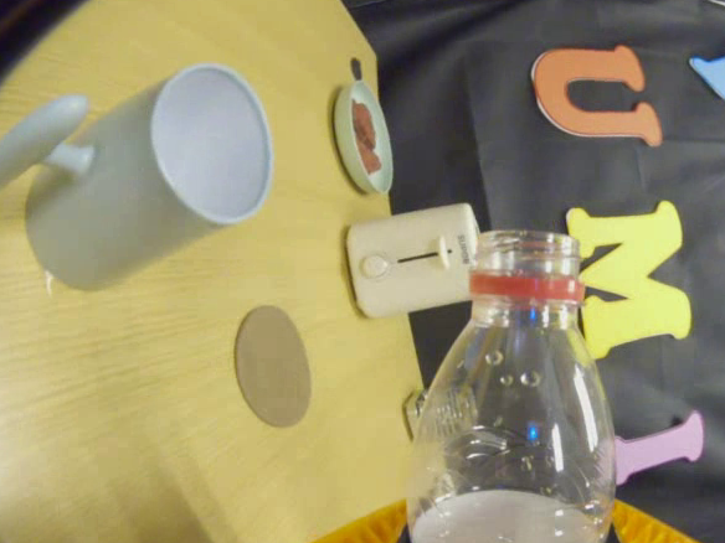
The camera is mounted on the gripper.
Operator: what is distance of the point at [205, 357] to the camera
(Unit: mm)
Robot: 243 mm from the camera.
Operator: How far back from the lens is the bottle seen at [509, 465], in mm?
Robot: Around 80 mm.
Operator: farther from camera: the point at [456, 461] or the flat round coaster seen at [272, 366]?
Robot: The flat round coaster seen at [272, 366] is deeper.
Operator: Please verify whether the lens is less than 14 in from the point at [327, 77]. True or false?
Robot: False.
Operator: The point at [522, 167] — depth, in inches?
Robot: 30.3 in from the camera.
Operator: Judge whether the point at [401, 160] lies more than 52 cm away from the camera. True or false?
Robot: True.
